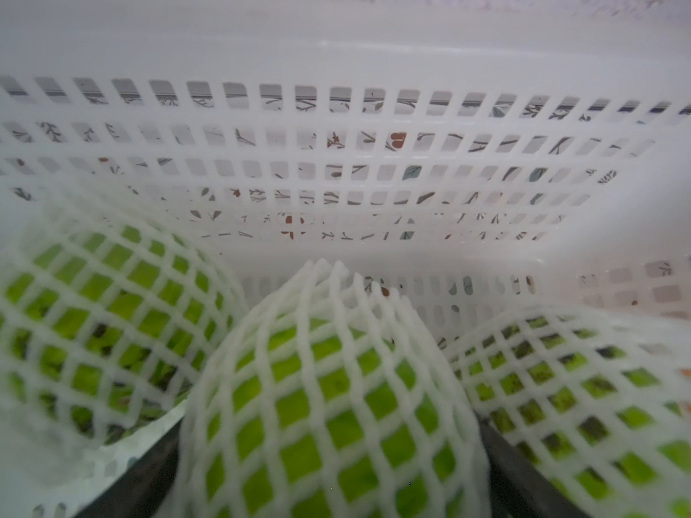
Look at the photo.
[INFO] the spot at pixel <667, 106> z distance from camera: 3.6 inches
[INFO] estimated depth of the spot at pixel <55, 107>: 3.2 inches
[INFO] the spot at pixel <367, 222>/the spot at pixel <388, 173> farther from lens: The spot at pixel <367, 222>
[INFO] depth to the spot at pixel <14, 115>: 3.2 inches
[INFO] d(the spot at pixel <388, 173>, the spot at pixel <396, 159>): 0.4 inches
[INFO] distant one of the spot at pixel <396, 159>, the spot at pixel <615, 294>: The spot at pixel <615, 294>
